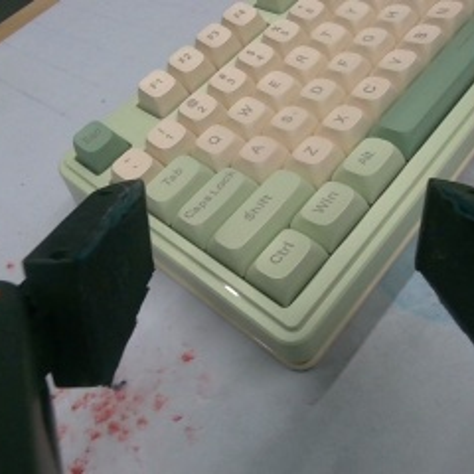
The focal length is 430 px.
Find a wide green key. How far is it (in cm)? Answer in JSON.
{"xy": [417, 111], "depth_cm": 15.7}
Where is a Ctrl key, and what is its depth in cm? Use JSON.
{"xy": [289, 261], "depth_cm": 13.4}
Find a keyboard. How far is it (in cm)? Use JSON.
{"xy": [324, 103], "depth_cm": 17.0}
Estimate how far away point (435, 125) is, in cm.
16.1
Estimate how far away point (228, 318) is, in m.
0.15
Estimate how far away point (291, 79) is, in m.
0.18
